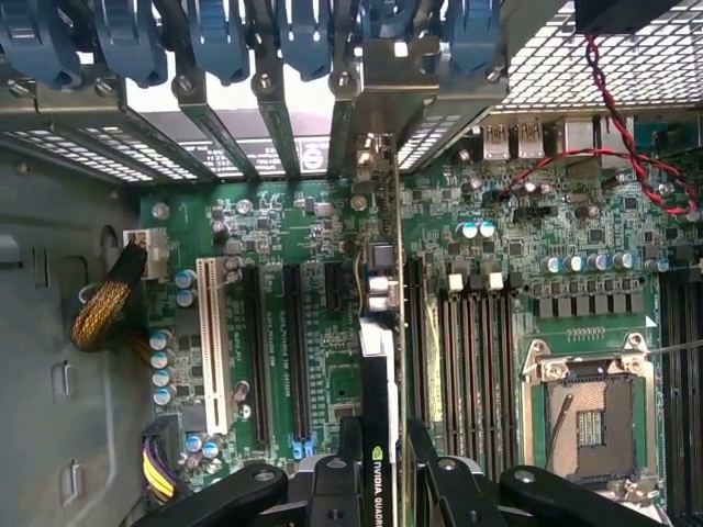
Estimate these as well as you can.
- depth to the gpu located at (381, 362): 137 millimetres.
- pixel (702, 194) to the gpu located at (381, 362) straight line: 224 millimetres.
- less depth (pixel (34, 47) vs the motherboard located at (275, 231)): Pixel (34, 47).
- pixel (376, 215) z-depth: 226 millimetres.
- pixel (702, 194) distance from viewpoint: 239 millimetres.
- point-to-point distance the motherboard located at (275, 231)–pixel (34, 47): 135 millimetres.
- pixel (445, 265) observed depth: 229 millimetres.
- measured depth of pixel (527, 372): 232 millimetres.
